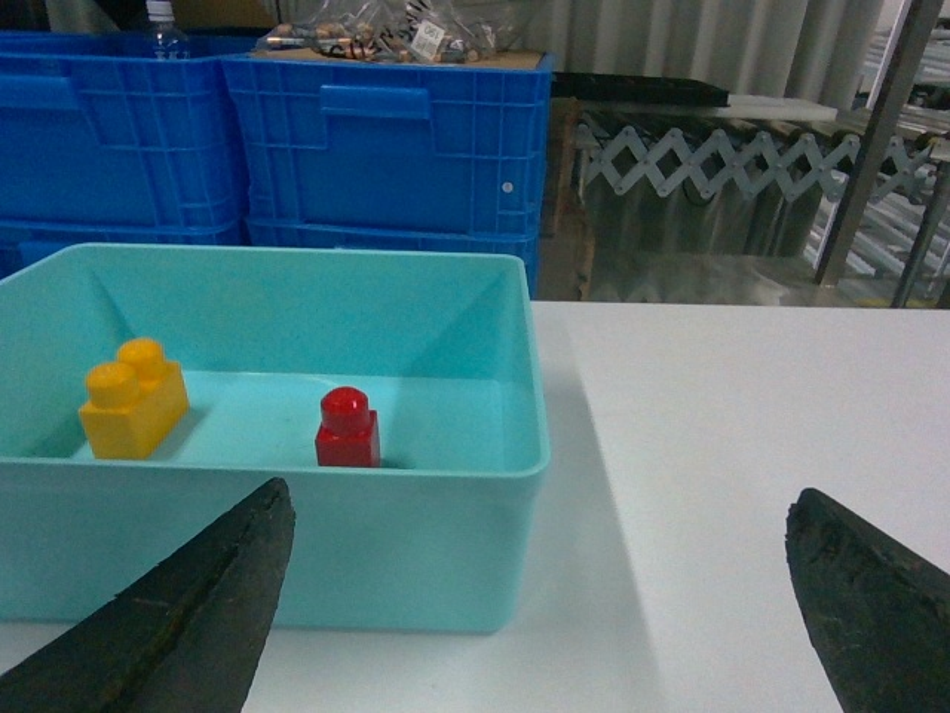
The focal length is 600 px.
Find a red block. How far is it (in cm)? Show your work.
Position in the image: (349, 428)
Opposite edges: (319, 427), (377, 427)
Apparent size = 377 - 319 = 58 px
Real size ≈ 3.1 cm
Distance from the camera = focal length * real size / apparent size = 600 * 3.1 / 58 = 32.1 cm
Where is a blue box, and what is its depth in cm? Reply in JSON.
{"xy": [447, 551], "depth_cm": 22.9}
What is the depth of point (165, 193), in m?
0.59
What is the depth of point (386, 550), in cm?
22.9
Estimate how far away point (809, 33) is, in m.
1.85
